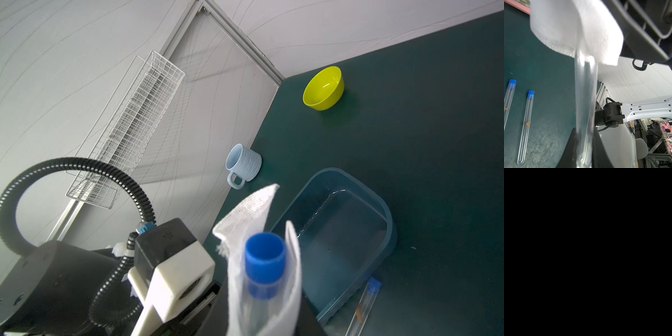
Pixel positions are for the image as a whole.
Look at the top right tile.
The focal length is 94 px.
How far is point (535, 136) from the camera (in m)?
0.246
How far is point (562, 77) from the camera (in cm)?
39.6
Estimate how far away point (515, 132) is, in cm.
21.8
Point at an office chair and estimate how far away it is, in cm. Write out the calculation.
Pixel: (640, 147)
Opposite edges: (641, 138), (642, 158)
Size in the image = sqrt((642 - 641)^2 + (158 - 138)^2) = 20 px
Real size ≈ 22.2 cm
Distance from the camera = focal length * real size / size in the image = 94 * 22.2 / 20 = 104.3 cm
